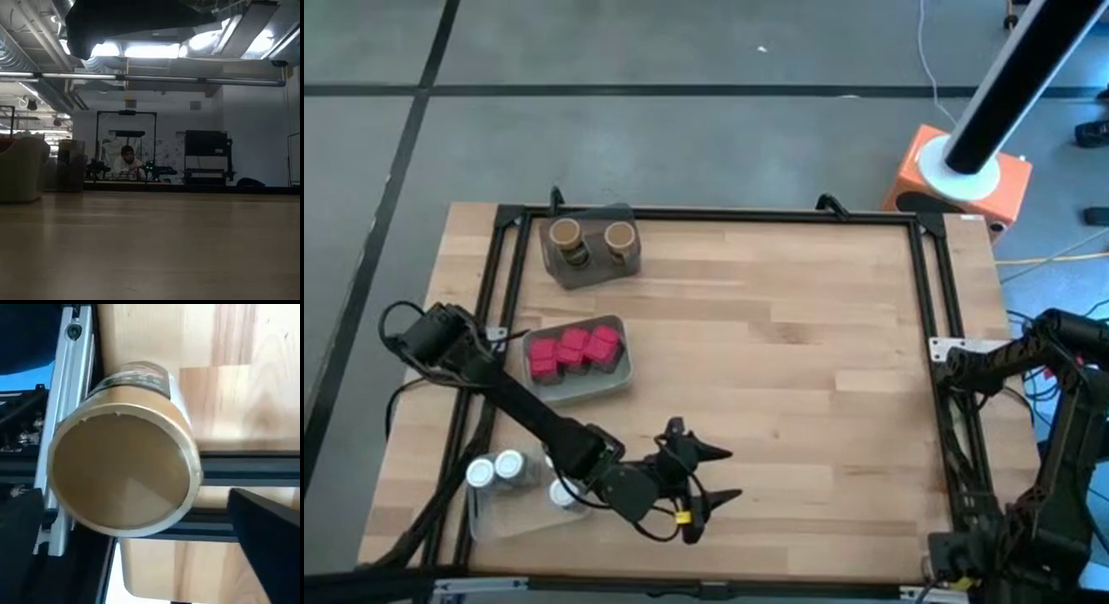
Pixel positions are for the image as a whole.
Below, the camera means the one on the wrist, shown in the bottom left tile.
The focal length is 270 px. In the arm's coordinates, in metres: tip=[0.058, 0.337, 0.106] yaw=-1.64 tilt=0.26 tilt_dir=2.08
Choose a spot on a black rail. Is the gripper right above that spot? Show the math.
Black rail: at (281, 467)
Where the gripper would land: (141, 501)
Gap right in the picture ≈ 0.087 m
Gap up in the picture ≈ -0.028 m (measured in the arm's xy plane; from this camera angle, the point appears above the landing spot)
Picture right, in the arm's axes = (cos(yaw), sin(yaw)) = (cos(-1.64), sin(-1.64)) = (-0.069, -0.998)
Picture up, in the arm's axes = (-sin(yaw), cos(yaw)) = (0.998, -0.069)
Move = gap right × picture right + gap up × picture up = 0.087 × (-0.069, -0.998) + (-0.028) × (0.998, -0.069) = (-0.034, -0.085) m
New position = tip + move = (0.058, 0.337) + (-0.034, -0.085) = (0.024, 0.252) m
Distance to move = √((-0.034)² + (-0.085)²) = 0.092 m
Lined up (within 0.02 m)? 0.092 ≥ 0.02, so no
